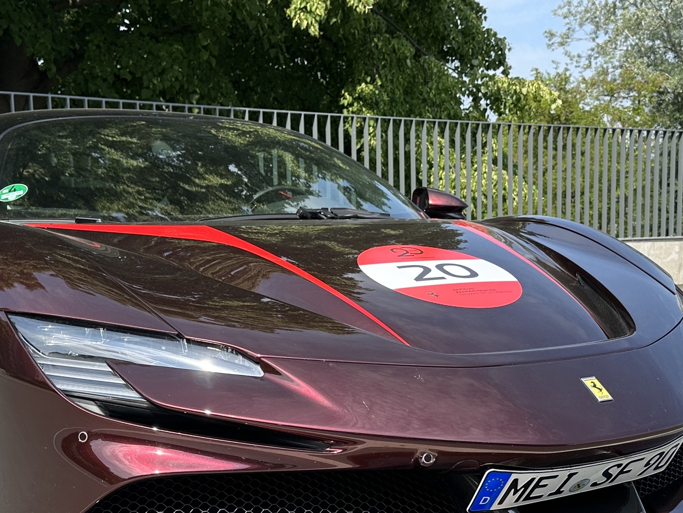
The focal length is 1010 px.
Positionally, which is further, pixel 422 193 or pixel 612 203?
pixel 612 203

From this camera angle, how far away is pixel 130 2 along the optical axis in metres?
16.9

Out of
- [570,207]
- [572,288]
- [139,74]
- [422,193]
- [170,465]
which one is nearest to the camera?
[170,465]

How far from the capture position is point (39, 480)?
2.04 metres

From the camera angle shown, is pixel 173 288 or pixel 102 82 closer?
pixel 173 288

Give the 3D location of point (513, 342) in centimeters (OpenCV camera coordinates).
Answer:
(40, 20, 232)

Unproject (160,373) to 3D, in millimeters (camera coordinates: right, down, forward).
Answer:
(-360, 234, 2004)

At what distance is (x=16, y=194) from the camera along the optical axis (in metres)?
3.20

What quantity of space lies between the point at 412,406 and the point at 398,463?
125mm

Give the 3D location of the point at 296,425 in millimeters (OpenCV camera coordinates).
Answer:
(-88, 329, 1946)

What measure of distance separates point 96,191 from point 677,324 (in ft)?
5.95

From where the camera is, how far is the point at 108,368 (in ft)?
6.66

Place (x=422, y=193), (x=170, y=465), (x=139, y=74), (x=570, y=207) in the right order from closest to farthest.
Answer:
(x=170, y=465)
(x=422, y=193)
(x=570, y=207)
(x=139, y=74)

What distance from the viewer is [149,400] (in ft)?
6.44

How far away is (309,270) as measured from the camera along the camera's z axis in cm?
257

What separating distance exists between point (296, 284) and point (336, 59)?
1496 cm

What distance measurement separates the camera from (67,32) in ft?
48.9

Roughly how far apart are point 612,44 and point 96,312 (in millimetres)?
47592

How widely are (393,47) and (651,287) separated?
12.9 metres

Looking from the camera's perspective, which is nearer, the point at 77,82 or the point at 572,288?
the point at 572,288

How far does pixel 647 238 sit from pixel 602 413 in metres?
10.3

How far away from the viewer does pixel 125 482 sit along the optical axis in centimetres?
192

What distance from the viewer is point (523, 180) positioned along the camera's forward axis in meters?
11.1
